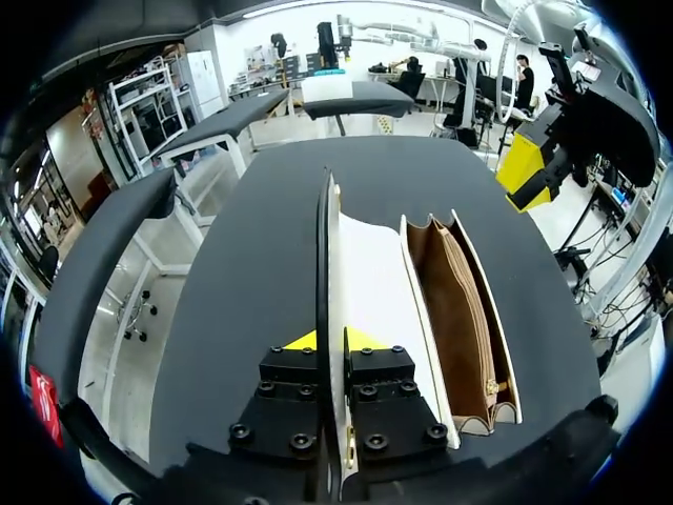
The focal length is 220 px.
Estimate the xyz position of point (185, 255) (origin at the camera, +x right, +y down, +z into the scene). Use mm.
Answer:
(-1203, 41, 1488)

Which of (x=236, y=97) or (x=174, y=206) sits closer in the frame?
(x=174, y=206)

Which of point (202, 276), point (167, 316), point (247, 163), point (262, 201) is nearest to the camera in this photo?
point (202, 276)

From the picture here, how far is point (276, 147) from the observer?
2.206 ft

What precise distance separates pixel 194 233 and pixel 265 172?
29.97 inches

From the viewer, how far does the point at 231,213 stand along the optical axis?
445 millimetres

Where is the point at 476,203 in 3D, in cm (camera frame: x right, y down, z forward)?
(29.6, -9.8, 39.5)

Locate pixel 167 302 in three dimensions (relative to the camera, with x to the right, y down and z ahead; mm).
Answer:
(-1171, 364, 1192)

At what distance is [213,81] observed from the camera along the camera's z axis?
133.26 inches

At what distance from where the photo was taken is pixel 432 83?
3.411m

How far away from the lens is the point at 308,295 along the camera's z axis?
29.7 centimetres

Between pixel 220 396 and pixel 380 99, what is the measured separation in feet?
4.959

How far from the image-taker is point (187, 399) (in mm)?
197

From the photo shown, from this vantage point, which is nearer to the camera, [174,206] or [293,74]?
[174,206]

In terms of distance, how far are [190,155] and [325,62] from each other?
3890mm

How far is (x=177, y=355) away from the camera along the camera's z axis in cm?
24.0

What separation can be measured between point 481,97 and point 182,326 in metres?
2.635

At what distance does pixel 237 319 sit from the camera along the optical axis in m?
0.279

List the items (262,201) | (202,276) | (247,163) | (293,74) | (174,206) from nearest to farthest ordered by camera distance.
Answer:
(202,276)
(262,201)
(174,206)
(247,163)
(293,74)

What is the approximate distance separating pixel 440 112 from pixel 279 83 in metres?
3.546

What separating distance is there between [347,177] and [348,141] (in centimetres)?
23.1

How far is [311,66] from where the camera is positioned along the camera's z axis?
11.561 feet
